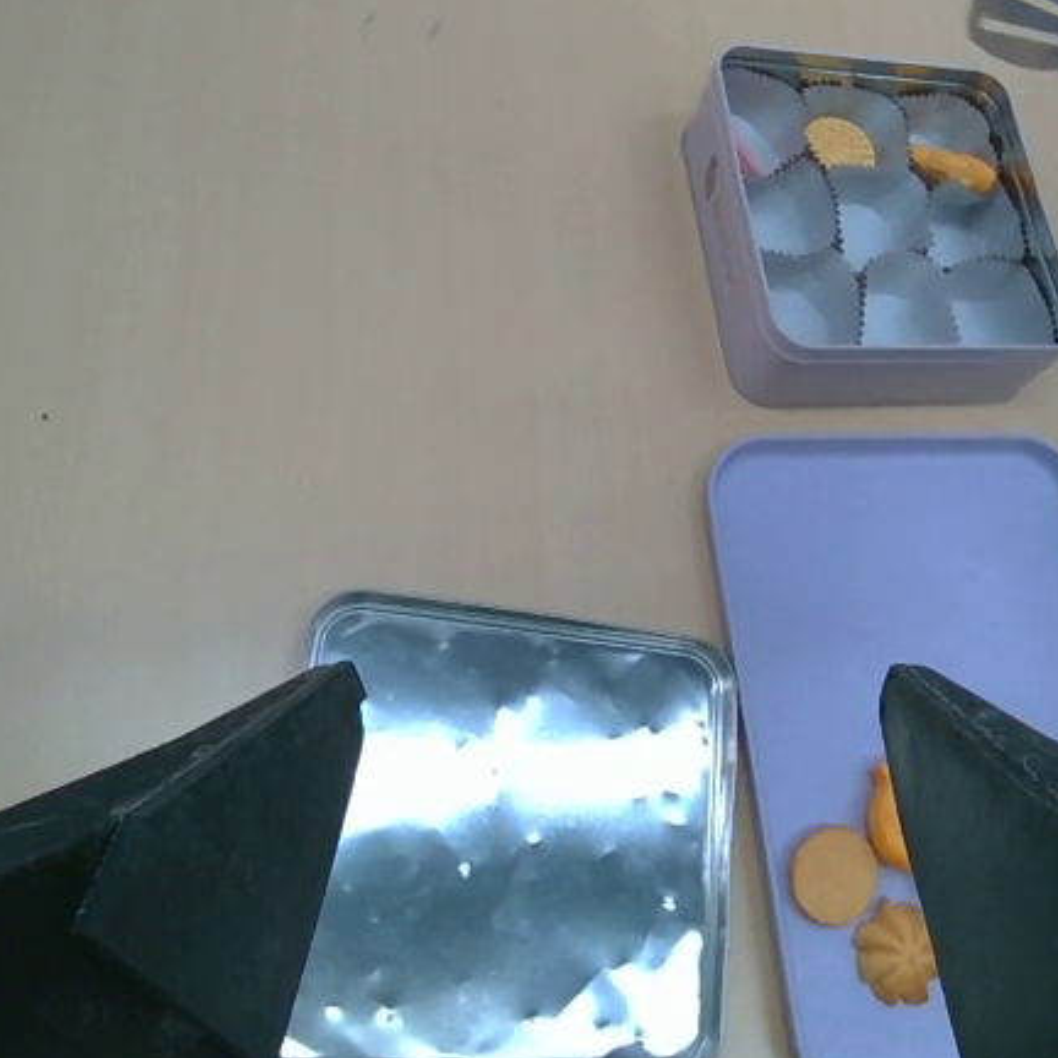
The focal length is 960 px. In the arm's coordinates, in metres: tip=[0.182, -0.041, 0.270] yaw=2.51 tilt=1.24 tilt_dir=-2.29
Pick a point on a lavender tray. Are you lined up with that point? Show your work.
Lavender tray: at (873, 552)
Spot straight below the gripper: (475, 823)
Error right in the image ≈ 0.188 m
Error up in the image ≈ 0.135 m
Image right, in the arm's axes = (cos(yaw), sin(yaw)) = (cos(2.51), sin(2.51)) = (-0.807, 0.590)
Image up, in the arm's axes = (-sin(yaw), cos(yaw)) = (-0.590, -0.807)
Move = error right · image right + error up · image up = 0.188 · (-0.807, 0.590) + 0.135 · (-0.590, -0.807) = (-0.231, 0.002) m
Target = tip + move = (0.182, -0.041) + (-0.231, 0.002) = (-0.049, -0.039) m
Length of the move = √((-0.231)² + 0.002²) = 0.231 m
Lined up (within 0.02 m)? 0.231 ≥ 0.02, so no
